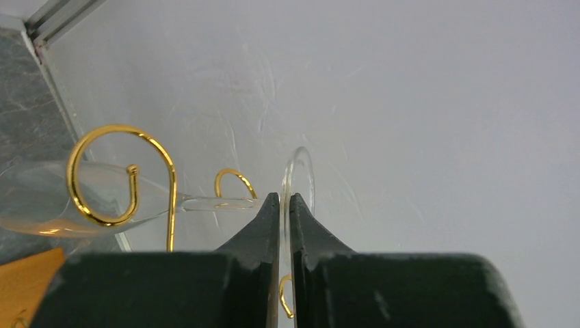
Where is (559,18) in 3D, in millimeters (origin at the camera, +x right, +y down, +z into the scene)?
(240, -130, 261)

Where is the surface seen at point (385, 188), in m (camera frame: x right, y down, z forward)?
(0.114, 0.027, 0.348)

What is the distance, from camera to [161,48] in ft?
1.361

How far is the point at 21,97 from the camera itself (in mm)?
406

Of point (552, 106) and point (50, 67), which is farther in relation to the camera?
point (50, 67)

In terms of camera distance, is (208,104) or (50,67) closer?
(208,104)

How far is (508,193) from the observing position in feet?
0.996

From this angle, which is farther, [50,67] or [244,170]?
[50,67]

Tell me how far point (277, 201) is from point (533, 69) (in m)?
0.296

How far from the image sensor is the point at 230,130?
405 millimetres

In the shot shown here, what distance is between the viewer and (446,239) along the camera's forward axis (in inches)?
13.18

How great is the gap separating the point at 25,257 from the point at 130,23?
339 mm

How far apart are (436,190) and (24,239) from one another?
1.643ft

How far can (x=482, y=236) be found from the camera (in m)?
0.321

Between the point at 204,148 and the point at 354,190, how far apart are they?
0.723ft

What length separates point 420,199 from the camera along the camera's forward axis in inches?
13.24

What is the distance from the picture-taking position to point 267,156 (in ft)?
1.295
